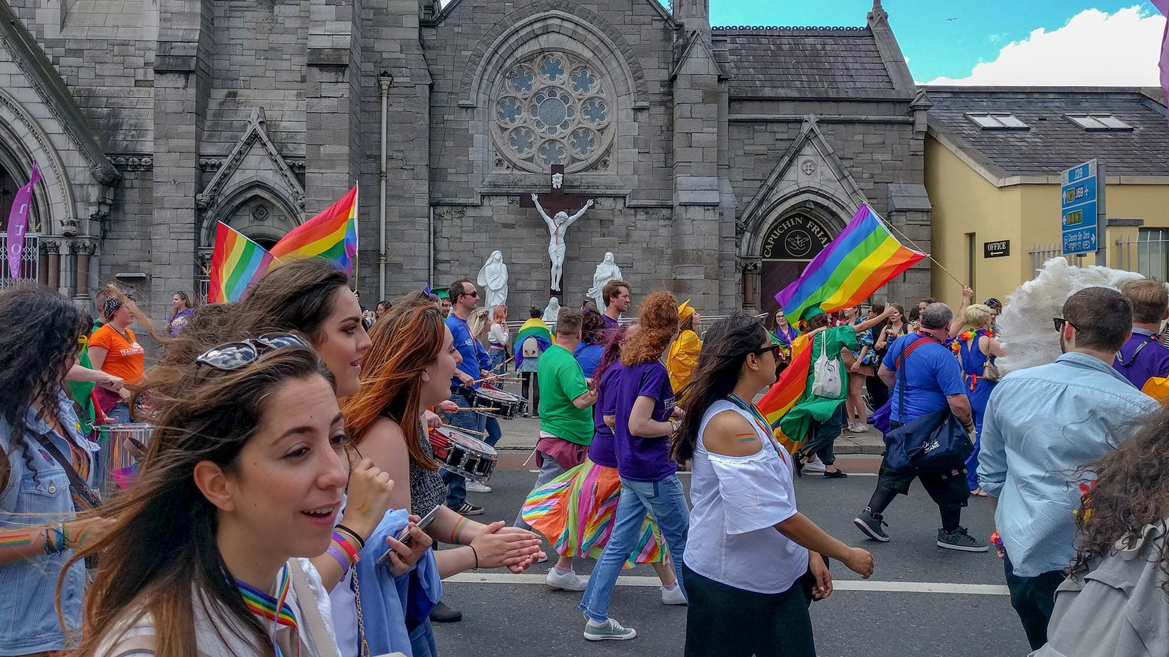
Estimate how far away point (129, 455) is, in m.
2.981
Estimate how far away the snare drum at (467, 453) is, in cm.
305.5
